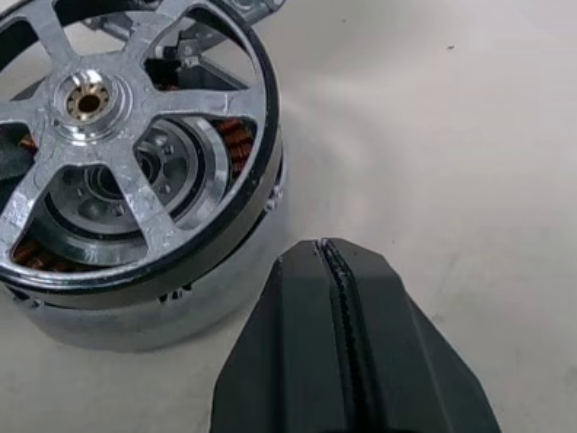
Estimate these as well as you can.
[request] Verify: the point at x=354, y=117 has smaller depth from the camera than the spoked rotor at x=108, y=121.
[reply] No
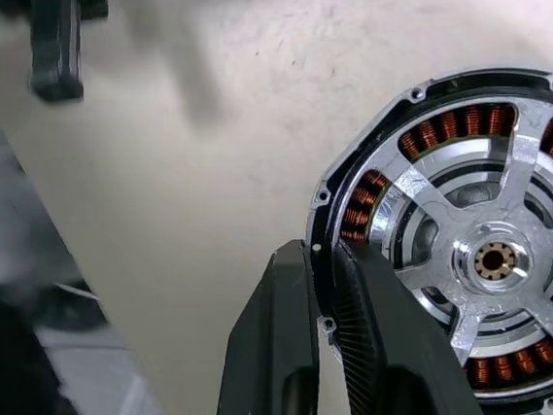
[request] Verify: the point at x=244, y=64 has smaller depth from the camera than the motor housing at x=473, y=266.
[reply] No
